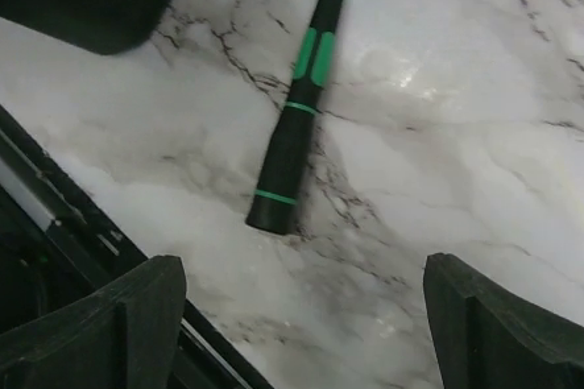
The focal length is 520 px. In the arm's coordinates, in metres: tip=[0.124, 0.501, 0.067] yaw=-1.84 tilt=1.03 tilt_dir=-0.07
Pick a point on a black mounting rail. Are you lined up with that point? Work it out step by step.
Black mounting rail: at (58, 224)
Where the gripper would land if it went straight down: (350, 268)
Offset right in the picture ≈ -0.140 m
Offset up in the picture ≈ 0.022 m
Picture right, in the arm's axes = (cos(yaw), sin(yaw)) = (cos(-1.84), sin(-1.84)) = (-0.266, -0.964)
Picture up, in the arm's axes = (-sin(yaw), cos(yaw)) = (0.964, -0.266)
Move = offset right × picture right + offset up × picture up = -0.140 × (-0.266, -0.964) + 0.022 × (0.964, -0.266) = (0.058, 0.129) m
Goal = tip + move = (0.124, 0.501) + (0.058, 0.129) = (0.182, 0.630) m
Distance to move = √(0.058² + 0.129²) = 0.141 m
Lined up (within 0.02 m)? 0.141 ≥ 0.02, so no
